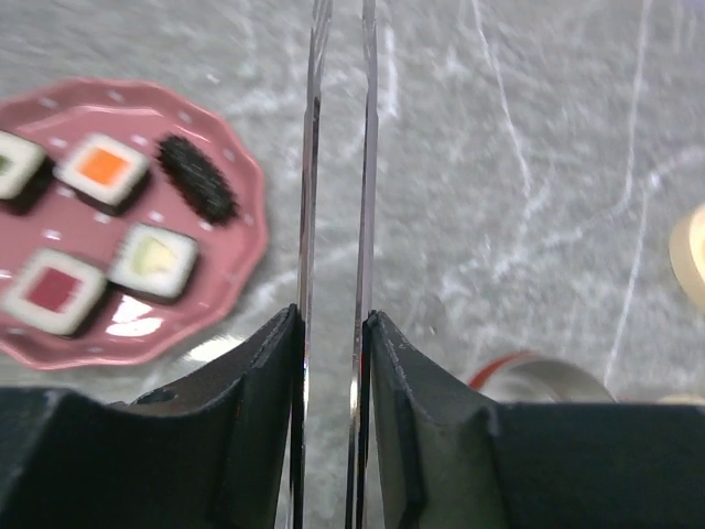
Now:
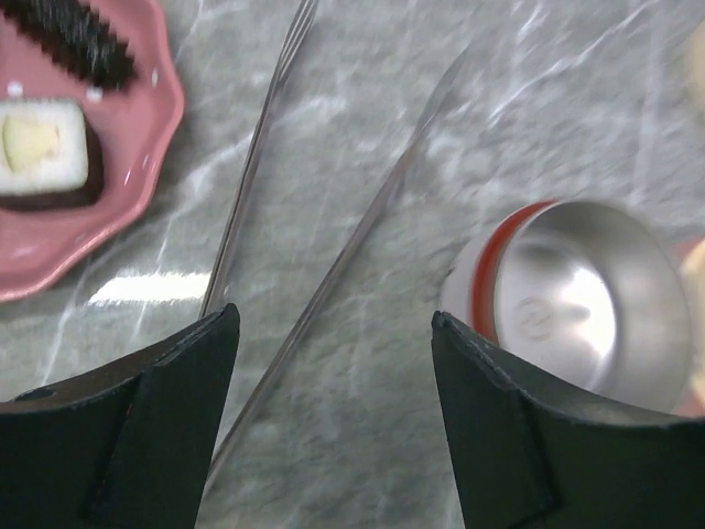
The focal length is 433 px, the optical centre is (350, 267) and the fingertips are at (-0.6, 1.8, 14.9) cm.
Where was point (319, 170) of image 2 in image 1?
[353, 299]
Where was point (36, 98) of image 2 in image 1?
[169, 229]
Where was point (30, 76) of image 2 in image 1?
[166, 208]
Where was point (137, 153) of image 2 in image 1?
[226, 271]
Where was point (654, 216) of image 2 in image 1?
[630, 372]
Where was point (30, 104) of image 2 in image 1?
[165, 231]
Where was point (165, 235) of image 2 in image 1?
[232, 331]
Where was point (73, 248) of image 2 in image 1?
[170, 333]
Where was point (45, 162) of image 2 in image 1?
[158, 274]
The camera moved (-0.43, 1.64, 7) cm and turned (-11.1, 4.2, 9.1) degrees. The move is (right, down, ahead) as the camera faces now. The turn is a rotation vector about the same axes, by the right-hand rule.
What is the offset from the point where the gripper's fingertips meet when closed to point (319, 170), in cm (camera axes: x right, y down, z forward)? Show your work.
In image 1: (353, 299)
Lens distortion: small
Corrected for the turn = (353, 299) rotated by (11.1, -4.2, -9.1) degrees = (320, 217)
Disparity in y = 217 - 170 = 47 px
Pixels from centre = 217 - 267 = -50 px
Depth = (focal length × move down - pixels from centre × move ahead) / disparity = (433 × 1.64 - (-50) × 7) / 47 = (710.12 - (-350)) / 47 = 1060.12 / 47 = 22.6 cm
Right of the camera = (x - centre x) × depth / focal length = (319 - 350) × 22.6 / 433 = -1.6 cm
Down from the camera = (y - centre y) × depth / focal length = (170 - 267) × 22.6 / 433 = -5.1 cm
From the fingertips = (right, down, depth) - fingertips = (-1.6, -5.1, 22.6) - (-0.6, 1.8, 14.9) = (-1.0, -6.9, 7.7) cm
If I closed now, would that point be between the fingertips? no
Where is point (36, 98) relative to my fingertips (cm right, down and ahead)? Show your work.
In image 1: (169, 229)
Lens distortion: small
Corrected for the turn = (169, 229) rotated by (11.1, -4.2, -9.1) degrees = (113, 174)
Disparity in x = 113 - 36 = 77 px
Pixels from centre = 113 - 350 = -237 px
Depth = (focal length × move right - pixels from centre × move ahead) / disparity = (433 × (-0.43) - (-237) × 7) / 77 = (-186.19 - (-1659)) / 77 = 1472.81 / 77 = 19.1 cm
Right of the camera ≈ -14.1 cm
Down from the camera ≈ -7.6 cm
From the fingertips = (right, down, depth) - fingertips = (-14.1, -7.6, 19.1) - (-0.6, 1.8, 14.9) = (-13.5, -9.4, 4.2) cm
If I closed now, would that point be between the fingertips? no
